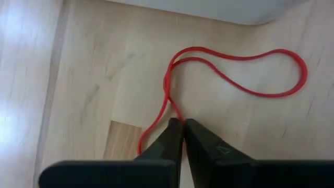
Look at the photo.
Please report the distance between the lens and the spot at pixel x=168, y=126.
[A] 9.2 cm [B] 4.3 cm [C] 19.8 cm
A
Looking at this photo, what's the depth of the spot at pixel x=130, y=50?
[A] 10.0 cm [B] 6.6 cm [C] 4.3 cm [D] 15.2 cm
A
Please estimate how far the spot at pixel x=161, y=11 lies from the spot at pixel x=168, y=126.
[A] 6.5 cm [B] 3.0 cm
A
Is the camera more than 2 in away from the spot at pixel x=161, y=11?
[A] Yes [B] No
A
